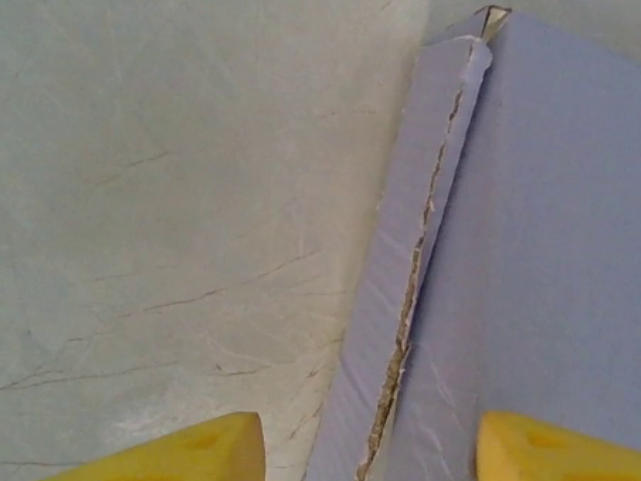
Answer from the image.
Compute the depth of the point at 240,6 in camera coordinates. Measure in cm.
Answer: About 12.3 cm.
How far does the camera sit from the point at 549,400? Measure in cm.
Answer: About 10.8 cm.
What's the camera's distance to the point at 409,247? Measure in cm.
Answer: 11.7 cm from the camera.
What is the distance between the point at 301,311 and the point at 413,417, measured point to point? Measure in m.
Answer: roughly 0.044 m
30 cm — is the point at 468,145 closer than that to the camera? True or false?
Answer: true
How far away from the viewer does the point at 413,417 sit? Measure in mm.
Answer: Depth: 112 mm.
